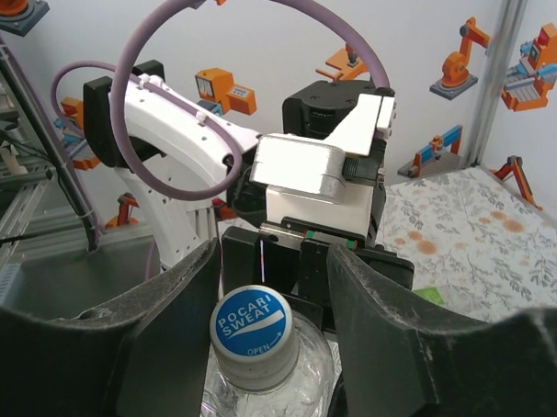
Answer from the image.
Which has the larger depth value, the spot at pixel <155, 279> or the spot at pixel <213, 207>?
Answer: the spot at pixel <213, 207>
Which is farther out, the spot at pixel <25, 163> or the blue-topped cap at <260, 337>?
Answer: the spot at pixel <25, 163>
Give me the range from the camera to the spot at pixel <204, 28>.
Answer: 0.697 metres
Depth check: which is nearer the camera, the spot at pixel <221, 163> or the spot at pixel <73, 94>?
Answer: the spot at pixel <221, 163>
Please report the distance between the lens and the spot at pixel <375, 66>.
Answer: 0.174 metres
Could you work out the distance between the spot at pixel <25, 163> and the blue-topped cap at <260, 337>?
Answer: 1.340 metres
